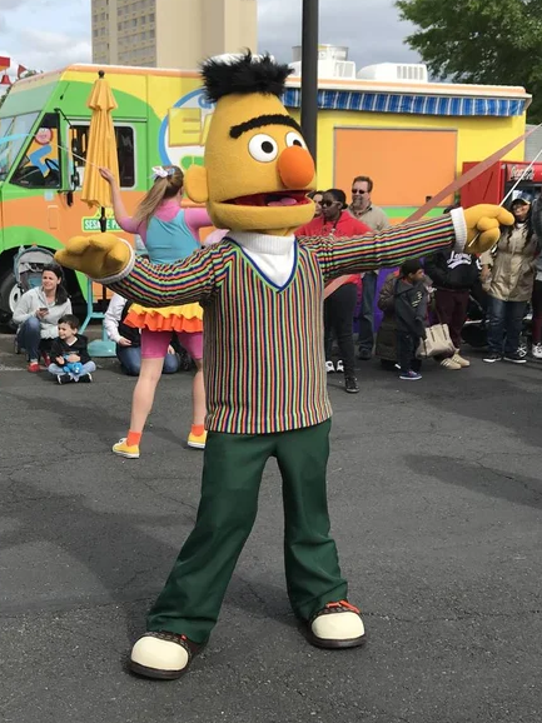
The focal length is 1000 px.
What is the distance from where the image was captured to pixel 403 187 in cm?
1273

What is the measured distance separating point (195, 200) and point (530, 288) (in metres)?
6.94

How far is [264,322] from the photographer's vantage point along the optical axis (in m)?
3.45

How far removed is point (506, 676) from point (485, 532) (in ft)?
5.12

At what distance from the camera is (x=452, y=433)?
23.5 ft

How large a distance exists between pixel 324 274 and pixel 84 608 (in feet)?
5.38

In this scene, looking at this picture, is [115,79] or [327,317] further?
[115,79]

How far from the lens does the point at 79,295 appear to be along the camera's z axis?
12.0 metres

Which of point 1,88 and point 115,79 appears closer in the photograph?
point 115,79

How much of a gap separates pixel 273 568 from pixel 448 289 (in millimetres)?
6152

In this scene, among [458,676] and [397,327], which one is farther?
[397,327]

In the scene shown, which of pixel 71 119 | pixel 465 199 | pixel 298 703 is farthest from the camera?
pixel 465 199

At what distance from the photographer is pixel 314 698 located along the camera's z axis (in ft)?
10.7

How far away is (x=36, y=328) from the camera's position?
9.46m

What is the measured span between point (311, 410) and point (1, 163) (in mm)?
9354

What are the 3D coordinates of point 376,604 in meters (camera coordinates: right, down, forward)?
(0.42, 0.98, 4.04)

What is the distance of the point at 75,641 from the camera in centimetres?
370

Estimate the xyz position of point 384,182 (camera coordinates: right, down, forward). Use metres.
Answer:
(1.43, -2.26, 12.61)

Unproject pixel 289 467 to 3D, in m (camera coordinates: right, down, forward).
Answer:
(0.07, 0.37, 3.53)

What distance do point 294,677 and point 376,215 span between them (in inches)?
274

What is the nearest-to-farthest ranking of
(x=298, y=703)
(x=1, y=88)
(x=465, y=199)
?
(x=298, y=703)
(x=465, y=199)
(x=1, y=88)

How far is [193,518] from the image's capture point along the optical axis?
5142 millimetres

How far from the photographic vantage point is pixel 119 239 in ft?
10.8
